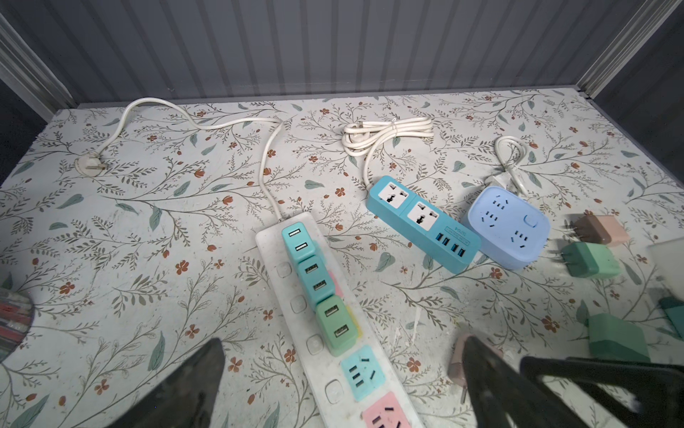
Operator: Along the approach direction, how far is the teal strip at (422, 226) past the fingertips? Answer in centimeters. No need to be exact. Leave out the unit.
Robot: 22
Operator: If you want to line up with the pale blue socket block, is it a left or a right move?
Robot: right
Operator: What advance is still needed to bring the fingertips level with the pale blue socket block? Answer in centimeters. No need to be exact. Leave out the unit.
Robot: 22
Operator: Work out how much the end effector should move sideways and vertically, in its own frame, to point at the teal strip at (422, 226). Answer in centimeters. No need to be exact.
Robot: 11 right, 7 down
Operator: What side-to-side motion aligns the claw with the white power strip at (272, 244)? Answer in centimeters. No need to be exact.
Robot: 8 left
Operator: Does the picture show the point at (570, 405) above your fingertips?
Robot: no
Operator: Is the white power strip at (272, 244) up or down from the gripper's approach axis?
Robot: down
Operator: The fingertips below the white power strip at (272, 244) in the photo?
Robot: yes
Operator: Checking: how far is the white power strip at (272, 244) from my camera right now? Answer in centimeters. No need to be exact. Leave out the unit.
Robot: 30
